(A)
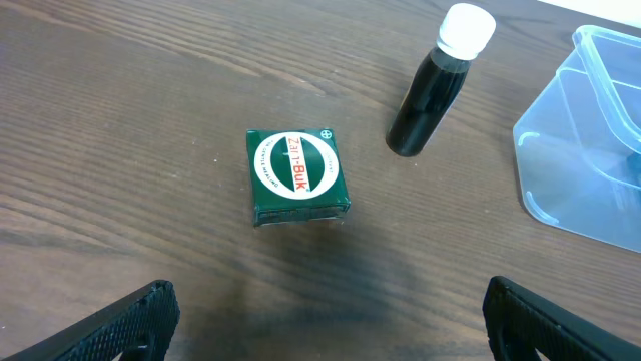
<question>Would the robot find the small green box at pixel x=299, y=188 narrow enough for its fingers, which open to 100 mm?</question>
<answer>Yes</answer>
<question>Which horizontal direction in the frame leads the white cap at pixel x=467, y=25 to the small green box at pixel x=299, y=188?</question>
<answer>left</answer>
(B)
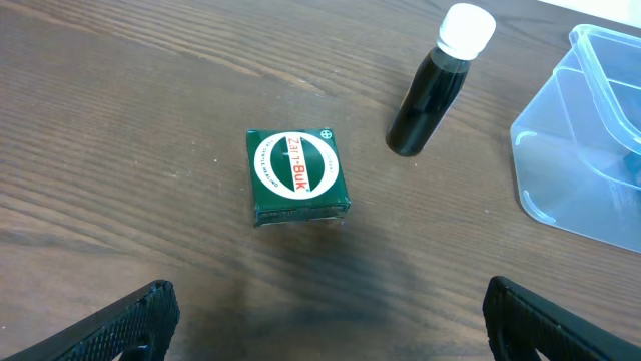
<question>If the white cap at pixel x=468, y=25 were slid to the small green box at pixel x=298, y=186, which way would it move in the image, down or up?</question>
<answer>down</answer>
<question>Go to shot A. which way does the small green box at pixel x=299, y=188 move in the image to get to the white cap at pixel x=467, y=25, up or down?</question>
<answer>up</answer>
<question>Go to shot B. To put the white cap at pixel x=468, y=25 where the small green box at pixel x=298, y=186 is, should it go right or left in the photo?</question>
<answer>left</answer>
